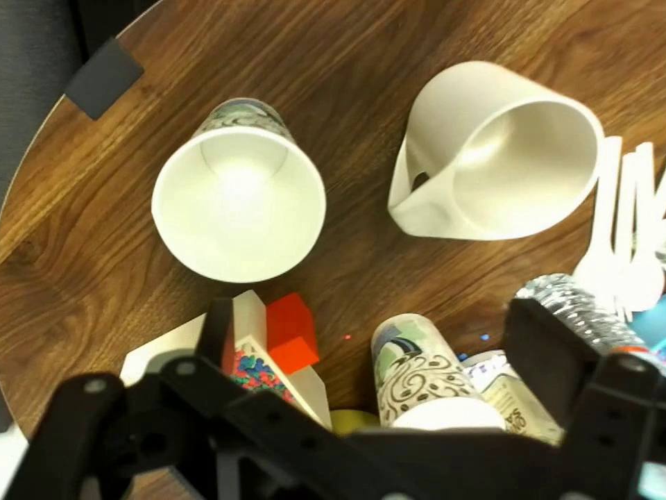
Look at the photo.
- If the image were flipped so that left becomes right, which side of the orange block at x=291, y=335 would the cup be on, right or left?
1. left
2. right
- 1.
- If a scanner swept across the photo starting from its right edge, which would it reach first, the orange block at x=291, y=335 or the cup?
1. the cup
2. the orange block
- 1.
